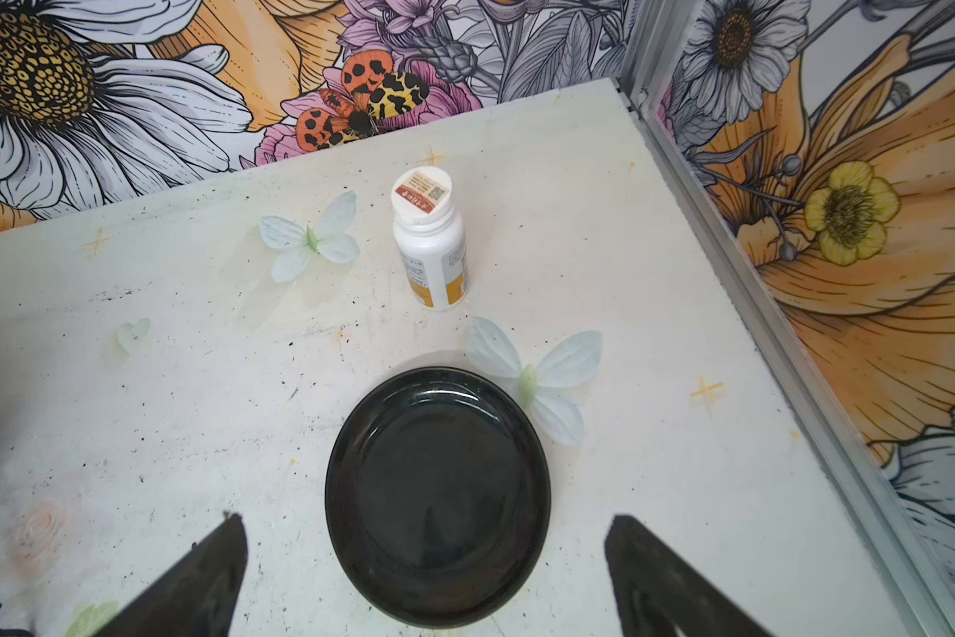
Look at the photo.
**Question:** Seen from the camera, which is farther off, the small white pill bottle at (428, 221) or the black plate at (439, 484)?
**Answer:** The black plate

